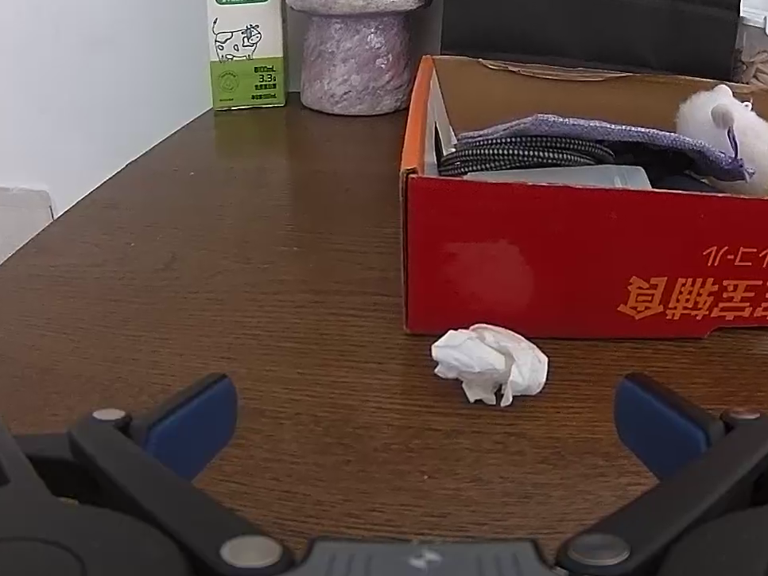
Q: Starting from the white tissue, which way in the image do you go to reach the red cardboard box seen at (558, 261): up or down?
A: Up.
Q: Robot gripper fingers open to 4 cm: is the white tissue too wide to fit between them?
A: Nope.
